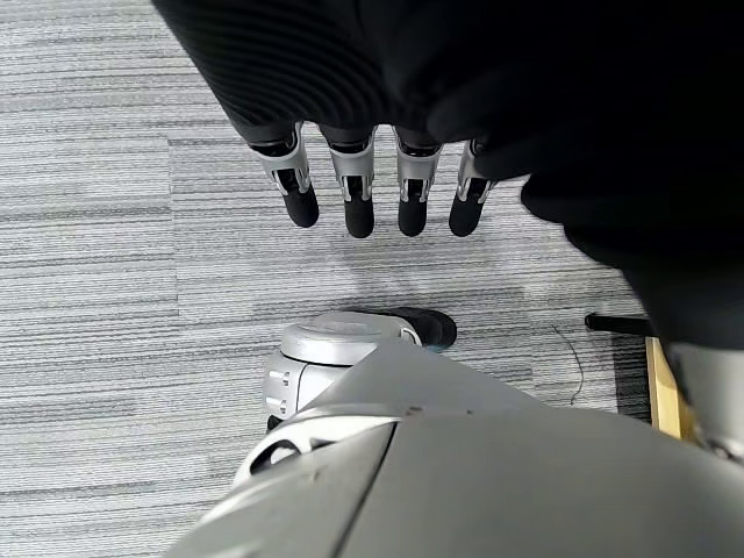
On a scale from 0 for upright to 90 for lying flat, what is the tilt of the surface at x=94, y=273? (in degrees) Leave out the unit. 90
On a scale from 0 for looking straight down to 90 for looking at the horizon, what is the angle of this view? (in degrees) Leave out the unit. 5
